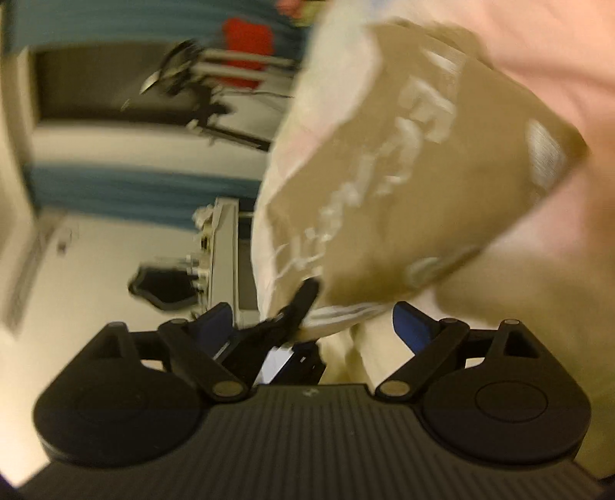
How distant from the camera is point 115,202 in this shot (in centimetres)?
190.3

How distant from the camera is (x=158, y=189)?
6.293 feet

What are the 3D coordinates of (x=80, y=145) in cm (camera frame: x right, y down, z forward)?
(-169.0, -71.0, 148.2)

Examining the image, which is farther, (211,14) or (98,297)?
(98,297)

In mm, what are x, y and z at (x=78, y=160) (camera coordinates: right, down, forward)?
(-1762, -624, 1552)

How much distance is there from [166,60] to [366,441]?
49.89 inches

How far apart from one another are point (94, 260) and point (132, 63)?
147.1 centimetres

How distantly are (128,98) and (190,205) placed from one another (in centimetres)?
97.8

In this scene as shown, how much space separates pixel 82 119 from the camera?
1.387 meters

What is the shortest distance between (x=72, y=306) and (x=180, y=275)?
0.896 metres

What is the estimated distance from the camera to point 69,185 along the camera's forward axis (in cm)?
165.2

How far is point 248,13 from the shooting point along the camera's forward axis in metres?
0.980

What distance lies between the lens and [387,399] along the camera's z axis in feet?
0.187

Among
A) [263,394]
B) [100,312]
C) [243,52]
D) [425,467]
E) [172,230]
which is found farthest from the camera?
[172,230]

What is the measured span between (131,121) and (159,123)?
8.59 inches

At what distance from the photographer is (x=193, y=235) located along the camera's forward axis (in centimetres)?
222.7

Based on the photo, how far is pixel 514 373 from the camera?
5.3 centimetres

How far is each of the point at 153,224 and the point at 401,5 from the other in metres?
2.407

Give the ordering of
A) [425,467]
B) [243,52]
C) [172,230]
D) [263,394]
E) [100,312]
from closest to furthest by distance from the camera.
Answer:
[425,467] → [263,394] → [243,52] → [100,312] → [172,230]

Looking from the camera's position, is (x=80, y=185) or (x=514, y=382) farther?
(x=80, y=185)

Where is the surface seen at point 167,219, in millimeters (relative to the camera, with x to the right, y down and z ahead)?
(-1201, -201, 2137)

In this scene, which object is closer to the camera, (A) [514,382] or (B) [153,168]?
(A) [514,382]

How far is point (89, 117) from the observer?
4.585 ft
